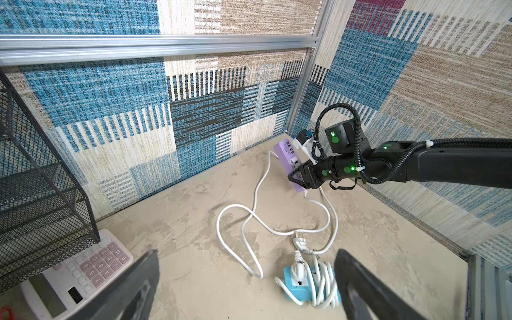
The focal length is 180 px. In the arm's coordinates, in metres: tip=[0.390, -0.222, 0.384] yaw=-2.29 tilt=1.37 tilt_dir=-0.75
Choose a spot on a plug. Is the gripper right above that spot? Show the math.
Plug: pixel (300, 243)
Where the gripper would land: below the picture
Gap right in the picture ≈ 0.180 m
Gap up in the picture ≈ 0.186 m
Picture right, in the arm's axes = (cos(yaw), sin(yaw)) = (cos(-2.29), sin(-2.29)) = (-0.659, -0.752)
Picture up, in the arm's axes = (-sin(yaw), cos(yaw)) = (0.752, -0.659)
Move = gap right * picture right + gap up * picture up = 0.180 * (-0.659, -0.752) + 0.186 * (0.752, -0.659) = (0.021, -0.258) m
Goal = tip + move = (0.390, -0.222) + (0.021, -0.258) = (0.411, -0.480) m
Length of the move = sqrt(0.021^2 + (-0.258)^2) = 0.259 m
Lined up (within 0.02 m)? 0.259 >= 0.02, so no
